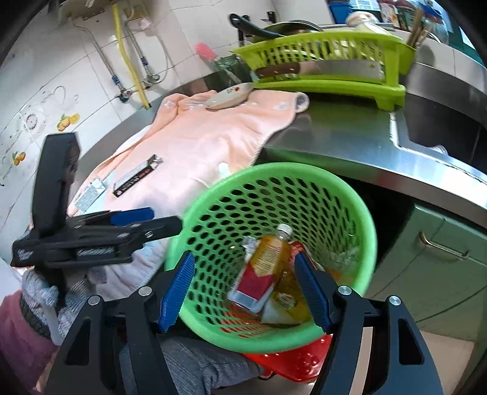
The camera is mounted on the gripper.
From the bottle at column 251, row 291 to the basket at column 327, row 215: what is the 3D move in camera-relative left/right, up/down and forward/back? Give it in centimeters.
Right: 12.4 cm / up: 12.2 cm / forward: 0.3 cm
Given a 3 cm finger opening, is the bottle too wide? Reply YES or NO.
YES
